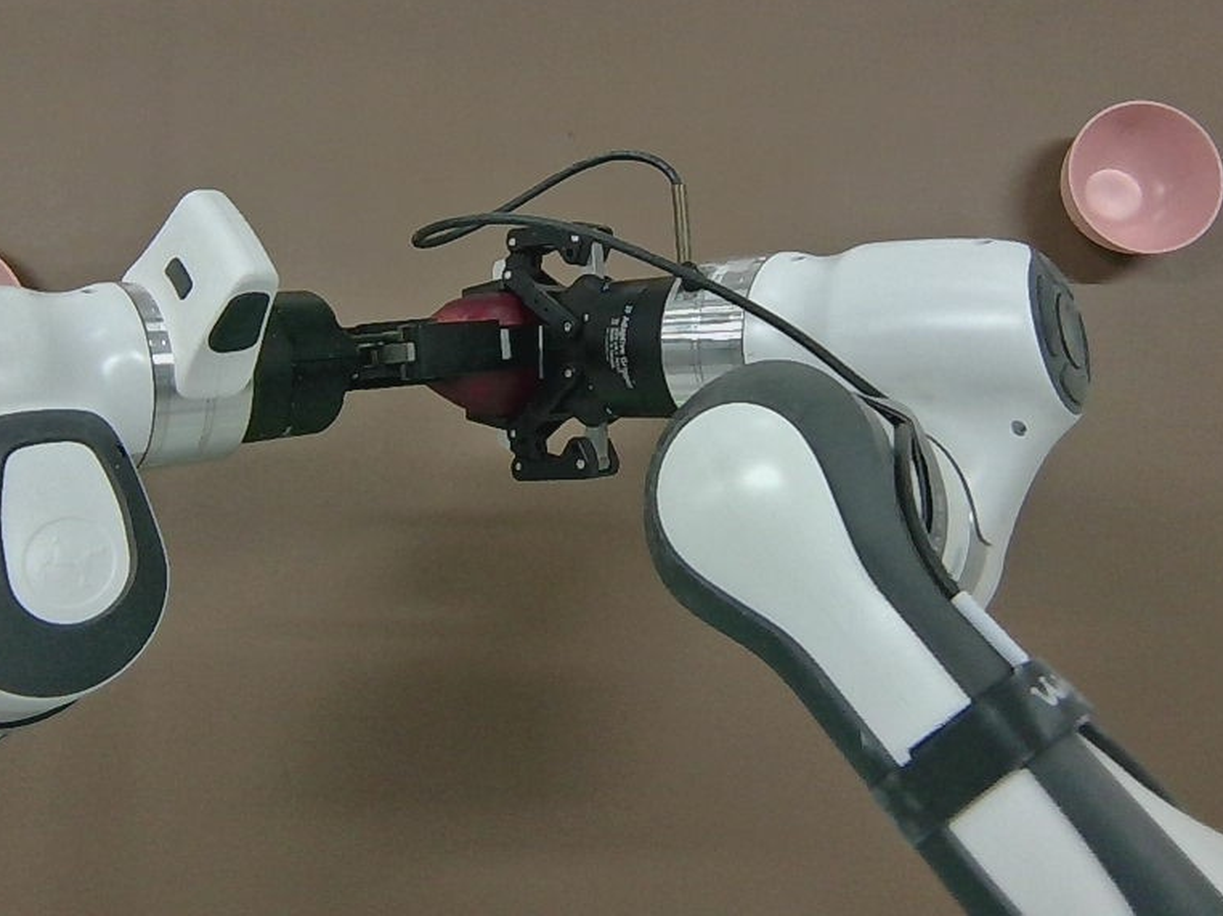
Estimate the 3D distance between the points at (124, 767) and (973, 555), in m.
0.668
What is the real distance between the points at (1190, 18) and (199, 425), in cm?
86.7
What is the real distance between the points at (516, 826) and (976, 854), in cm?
56.0
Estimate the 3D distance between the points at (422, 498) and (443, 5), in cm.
41.0
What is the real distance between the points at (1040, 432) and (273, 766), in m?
0.631
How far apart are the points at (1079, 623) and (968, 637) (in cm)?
58.4
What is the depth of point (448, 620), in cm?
85.0
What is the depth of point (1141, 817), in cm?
32.2
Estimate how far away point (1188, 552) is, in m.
0.860
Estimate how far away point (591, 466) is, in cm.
60.8
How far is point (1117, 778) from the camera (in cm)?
33.1
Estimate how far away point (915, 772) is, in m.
0.347
